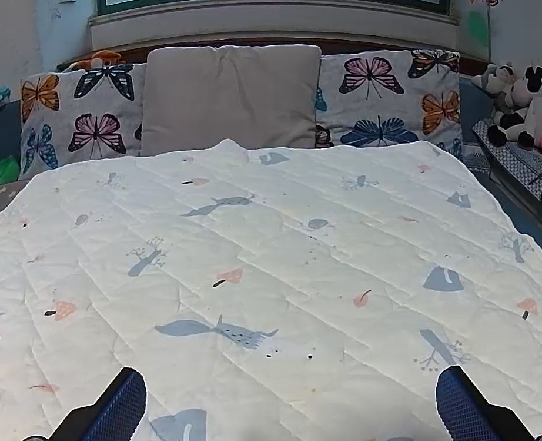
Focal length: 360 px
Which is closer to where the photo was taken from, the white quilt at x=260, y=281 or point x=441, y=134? white quilt at x=260, y=281
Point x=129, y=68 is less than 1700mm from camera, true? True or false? true
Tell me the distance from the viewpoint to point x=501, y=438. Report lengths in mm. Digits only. 60
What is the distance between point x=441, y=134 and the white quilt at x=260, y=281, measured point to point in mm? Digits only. 1104
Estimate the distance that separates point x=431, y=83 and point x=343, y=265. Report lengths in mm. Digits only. 1055
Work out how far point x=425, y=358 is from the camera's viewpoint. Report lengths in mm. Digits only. 257
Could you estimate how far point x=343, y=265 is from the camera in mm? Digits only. 357
